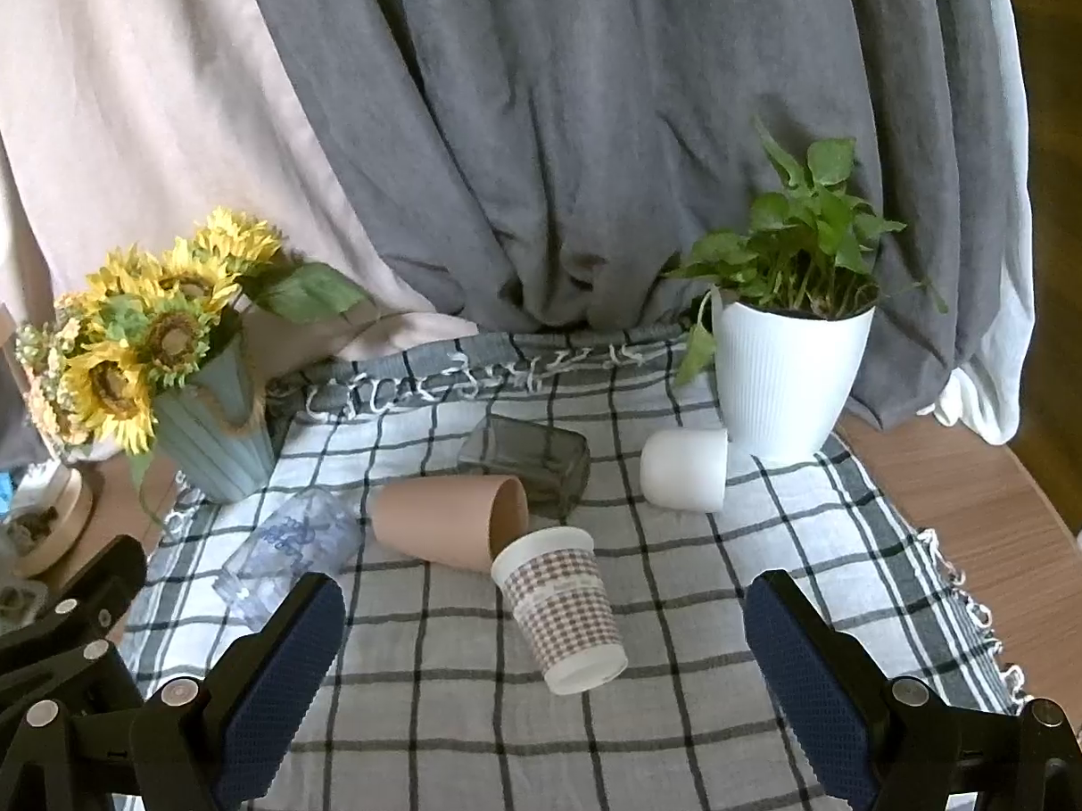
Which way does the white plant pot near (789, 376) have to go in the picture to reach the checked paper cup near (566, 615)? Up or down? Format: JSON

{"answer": "down"}

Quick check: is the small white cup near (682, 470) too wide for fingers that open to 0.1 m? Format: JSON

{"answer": false}

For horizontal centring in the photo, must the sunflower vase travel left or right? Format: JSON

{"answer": "right"}

